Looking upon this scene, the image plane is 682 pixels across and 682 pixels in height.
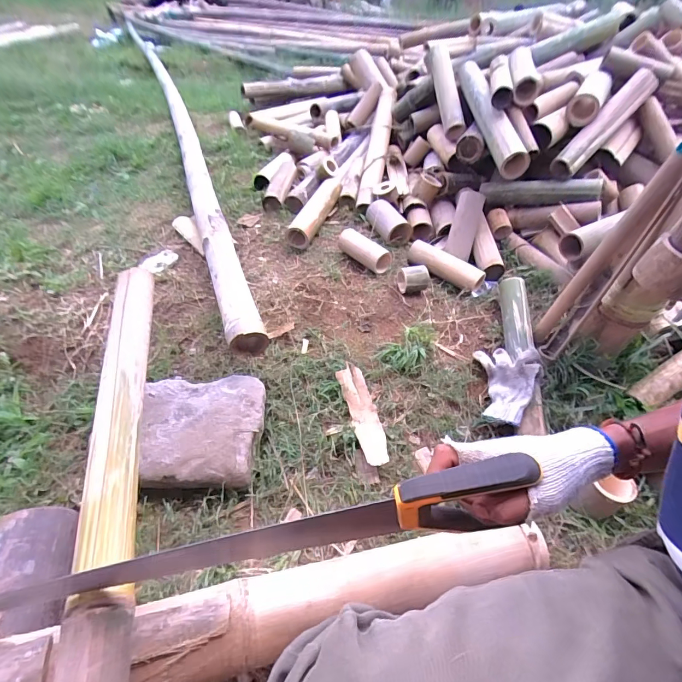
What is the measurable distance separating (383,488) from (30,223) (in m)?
1.208

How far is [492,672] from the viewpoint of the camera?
0.496ft

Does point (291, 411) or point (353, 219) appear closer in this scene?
point (291, 411)

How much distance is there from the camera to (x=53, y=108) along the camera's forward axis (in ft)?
6.171

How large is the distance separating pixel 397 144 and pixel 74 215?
1046 mm

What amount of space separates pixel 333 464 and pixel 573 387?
51.6cm

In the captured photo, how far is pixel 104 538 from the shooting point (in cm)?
41.0

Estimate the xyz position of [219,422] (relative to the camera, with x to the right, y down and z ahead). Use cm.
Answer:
(-20.5, 13.8, 66.4)

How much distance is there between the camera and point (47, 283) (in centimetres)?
90.9

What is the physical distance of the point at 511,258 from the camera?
3.381 ft

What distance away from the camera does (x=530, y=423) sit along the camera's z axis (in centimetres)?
73.4

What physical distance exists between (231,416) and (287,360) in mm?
182

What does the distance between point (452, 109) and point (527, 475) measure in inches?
44.98

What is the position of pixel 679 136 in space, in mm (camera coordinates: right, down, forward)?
(919, -554, 1063)

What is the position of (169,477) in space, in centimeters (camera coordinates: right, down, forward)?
(-27.6, 22.0, 63.1)

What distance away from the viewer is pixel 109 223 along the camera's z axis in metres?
1.112

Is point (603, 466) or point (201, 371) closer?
point (603, 466)

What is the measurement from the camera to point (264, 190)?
120.3 centimetres

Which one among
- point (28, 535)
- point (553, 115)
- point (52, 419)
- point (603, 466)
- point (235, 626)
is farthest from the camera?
point (553, 115)

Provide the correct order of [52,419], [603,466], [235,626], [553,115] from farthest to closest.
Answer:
1. [553,115]
2. [52,419]
3. [235,626]
4. [603,466]

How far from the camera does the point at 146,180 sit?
4.441 ft

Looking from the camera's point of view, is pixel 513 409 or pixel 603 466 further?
pixel 513 409

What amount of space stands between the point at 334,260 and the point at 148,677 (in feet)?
2.805
